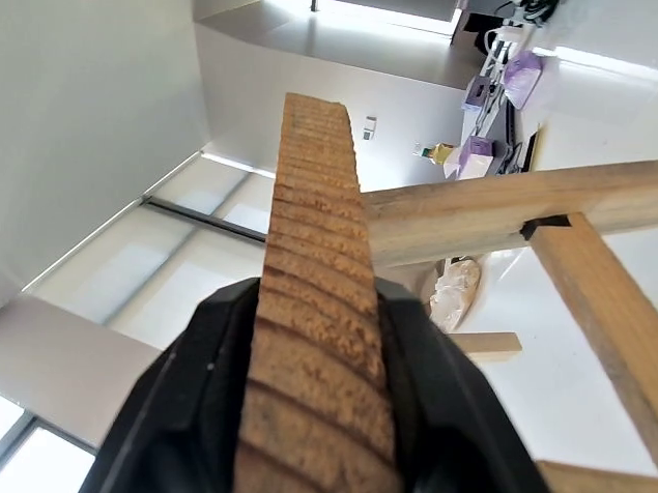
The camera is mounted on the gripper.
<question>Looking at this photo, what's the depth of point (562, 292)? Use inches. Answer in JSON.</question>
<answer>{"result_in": 4.8}</answer>
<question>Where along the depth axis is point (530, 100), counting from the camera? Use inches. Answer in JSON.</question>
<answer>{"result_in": 29.2}</answer>
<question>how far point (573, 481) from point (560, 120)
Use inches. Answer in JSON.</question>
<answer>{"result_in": 24.8}</answer>
